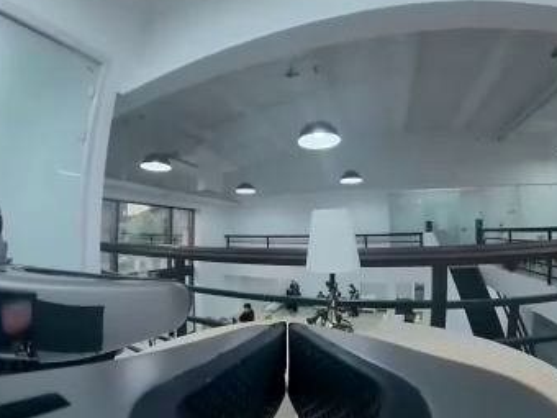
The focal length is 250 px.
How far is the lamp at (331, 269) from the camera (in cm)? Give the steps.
True size ~ 13.2 cm
Edge pixels: (308, 269), (357, 269)
Apparent size = 357 - 308 = 49 px
Distance from the camera = focal length * true size / apparent size = 250 * 13.2 / 49 = 67.3 cm
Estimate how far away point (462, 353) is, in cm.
48.6
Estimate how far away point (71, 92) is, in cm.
126.0
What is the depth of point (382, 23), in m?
1.063
